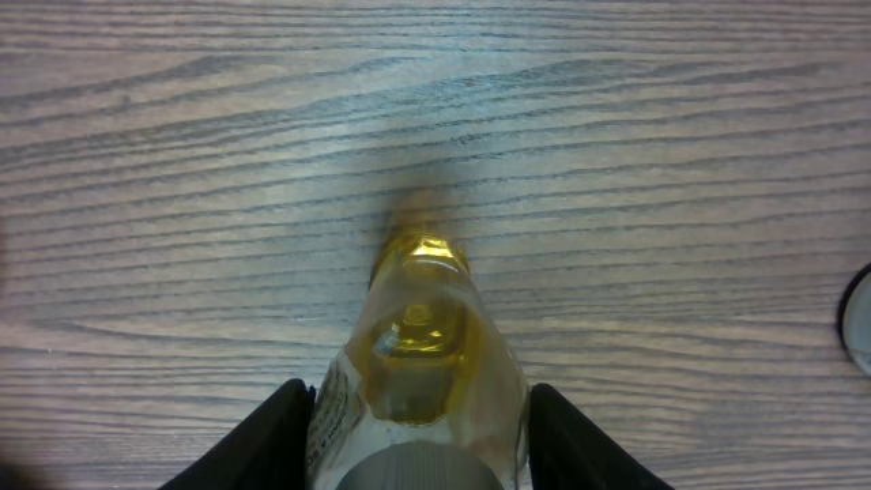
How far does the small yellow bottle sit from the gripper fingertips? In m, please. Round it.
Approximately 0.02 m.
